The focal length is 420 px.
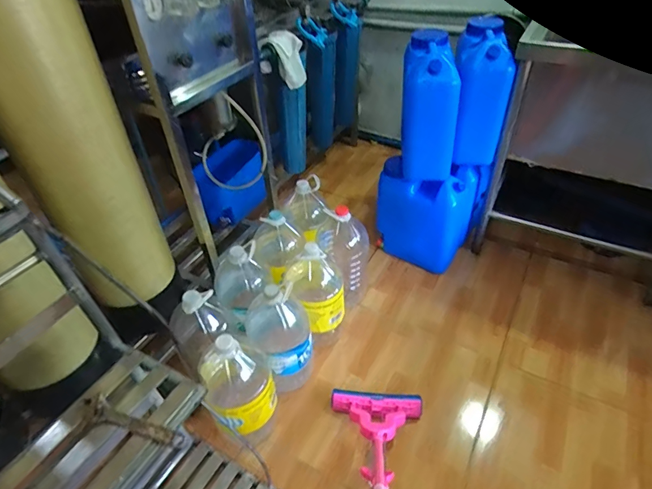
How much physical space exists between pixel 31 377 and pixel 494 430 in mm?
1355

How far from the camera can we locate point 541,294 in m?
1.816

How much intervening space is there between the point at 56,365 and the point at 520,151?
1.680 m

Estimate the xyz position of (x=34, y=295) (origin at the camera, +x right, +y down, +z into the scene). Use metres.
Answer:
(-0.612, 0.107, 0.888)

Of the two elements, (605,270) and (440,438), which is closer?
(440,438)

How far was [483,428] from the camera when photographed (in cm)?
138.2

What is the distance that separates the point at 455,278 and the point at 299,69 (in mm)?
1095

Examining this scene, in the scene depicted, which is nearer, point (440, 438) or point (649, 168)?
point (440, 438)

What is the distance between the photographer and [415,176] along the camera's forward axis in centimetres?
166.5

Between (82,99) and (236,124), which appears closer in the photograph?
(82,99)

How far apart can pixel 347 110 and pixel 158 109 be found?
1.542 m

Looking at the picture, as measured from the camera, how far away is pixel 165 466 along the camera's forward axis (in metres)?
1.264

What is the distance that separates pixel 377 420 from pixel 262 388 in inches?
14.00

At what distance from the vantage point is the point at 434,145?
153.8 cm

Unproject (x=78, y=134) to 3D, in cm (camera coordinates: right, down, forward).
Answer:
(-56.1, -25.0, 96.2)

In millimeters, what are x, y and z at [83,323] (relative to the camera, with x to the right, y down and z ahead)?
(-620, 202, 1082)

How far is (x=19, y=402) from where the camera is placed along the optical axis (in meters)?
1.235

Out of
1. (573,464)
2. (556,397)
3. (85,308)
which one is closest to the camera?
(85,308)

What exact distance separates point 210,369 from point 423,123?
1.084 m

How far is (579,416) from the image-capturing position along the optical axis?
138.4 cm

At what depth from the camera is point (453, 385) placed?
1488 millimetres

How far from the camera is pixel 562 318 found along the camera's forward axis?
1.711m

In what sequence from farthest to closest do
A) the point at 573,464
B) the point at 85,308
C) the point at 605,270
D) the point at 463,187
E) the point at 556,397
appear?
the point at 605,270 → the point at 463,187 → the point at 556,397 → the point at 573,464 → the point at 85,308
